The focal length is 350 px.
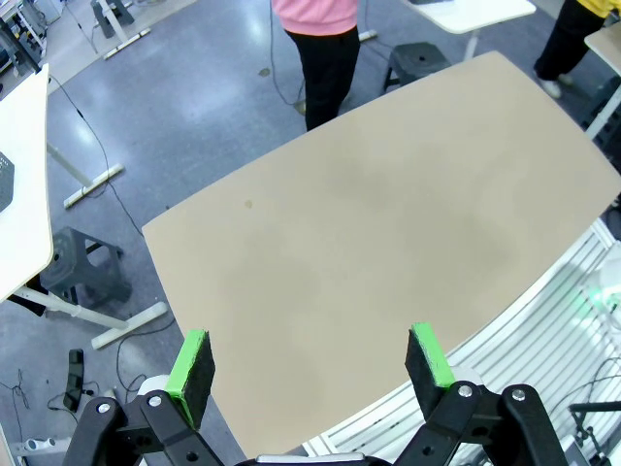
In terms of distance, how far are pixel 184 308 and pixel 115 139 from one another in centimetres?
196.4

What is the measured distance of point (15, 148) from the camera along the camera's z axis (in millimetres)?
1013

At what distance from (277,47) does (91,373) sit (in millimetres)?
2429

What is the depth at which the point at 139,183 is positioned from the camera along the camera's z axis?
76.43 inches

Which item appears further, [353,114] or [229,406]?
[353,114]

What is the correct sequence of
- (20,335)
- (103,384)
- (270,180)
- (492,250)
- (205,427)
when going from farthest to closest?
1. (20,335)
2. (103,384)
3. (205,427)
4. (270,180)
5. (492,250)

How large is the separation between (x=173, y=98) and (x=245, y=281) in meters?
2.00

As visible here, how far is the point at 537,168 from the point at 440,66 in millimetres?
1022

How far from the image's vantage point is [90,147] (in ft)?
6.99

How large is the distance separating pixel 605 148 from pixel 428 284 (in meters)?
2.10

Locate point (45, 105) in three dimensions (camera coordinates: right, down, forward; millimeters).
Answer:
(-1104, -558, 1091)

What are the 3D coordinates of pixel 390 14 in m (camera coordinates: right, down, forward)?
(0.637, -1.791, 2.354)

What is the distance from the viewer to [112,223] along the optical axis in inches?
73.09

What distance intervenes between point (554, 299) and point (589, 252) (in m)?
0.21

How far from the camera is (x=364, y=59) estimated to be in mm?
2151

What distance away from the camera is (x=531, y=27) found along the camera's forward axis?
2253mm

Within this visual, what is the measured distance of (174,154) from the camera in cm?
199.2

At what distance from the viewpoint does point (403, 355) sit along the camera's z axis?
631 millimetres

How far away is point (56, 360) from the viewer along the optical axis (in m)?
1.58

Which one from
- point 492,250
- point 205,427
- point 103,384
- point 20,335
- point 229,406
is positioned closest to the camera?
point 229,406

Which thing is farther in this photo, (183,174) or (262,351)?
(183,174)

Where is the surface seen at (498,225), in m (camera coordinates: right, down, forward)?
(0.419, -0.031, 0.710)

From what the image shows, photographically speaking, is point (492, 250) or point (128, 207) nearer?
point (492, 250)
